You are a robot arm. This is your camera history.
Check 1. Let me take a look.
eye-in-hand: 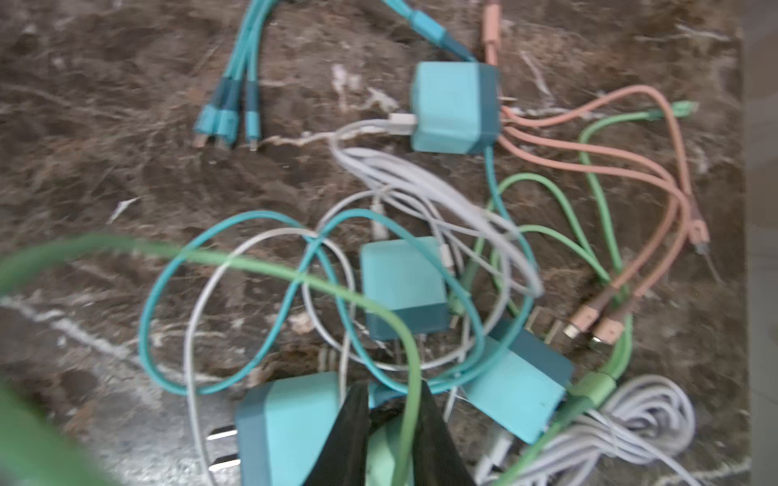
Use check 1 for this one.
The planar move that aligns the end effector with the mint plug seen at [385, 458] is 0.002 meters left and 0.054 meters down.
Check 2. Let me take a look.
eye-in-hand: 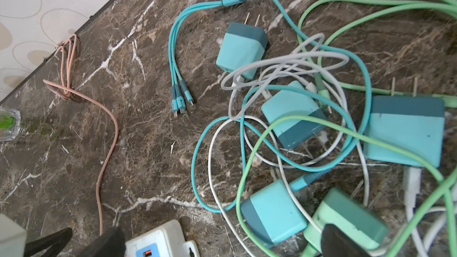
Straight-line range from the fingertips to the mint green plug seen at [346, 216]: 0.106 meters.
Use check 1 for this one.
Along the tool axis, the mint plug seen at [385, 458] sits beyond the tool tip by 0.009 meters.
